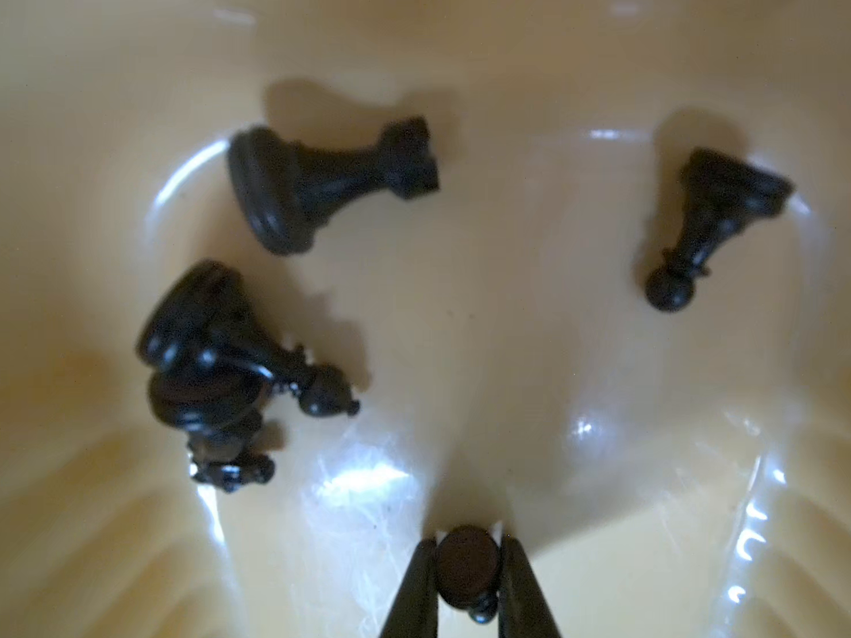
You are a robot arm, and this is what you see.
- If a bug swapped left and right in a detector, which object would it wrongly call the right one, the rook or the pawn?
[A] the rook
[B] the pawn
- [A]
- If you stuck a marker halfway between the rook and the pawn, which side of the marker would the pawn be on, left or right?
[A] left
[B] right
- [B]
